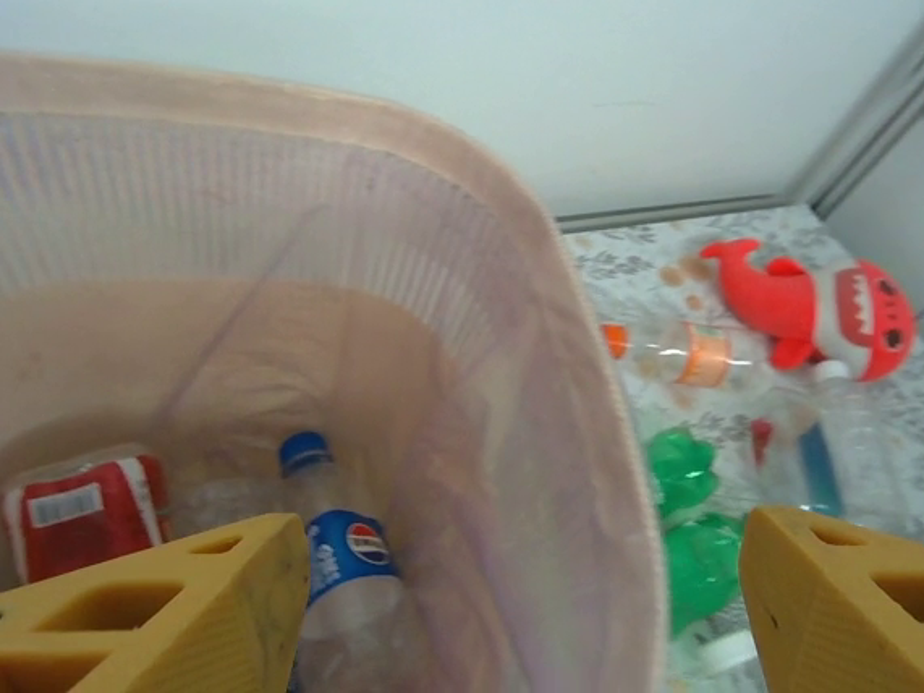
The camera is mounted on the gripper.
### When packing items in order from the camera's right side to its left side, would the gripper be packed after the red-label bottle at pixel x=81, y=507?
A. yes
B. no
B

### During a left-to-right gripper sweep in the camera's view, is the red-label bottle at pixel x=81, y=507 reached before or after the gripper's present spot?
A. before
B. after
A

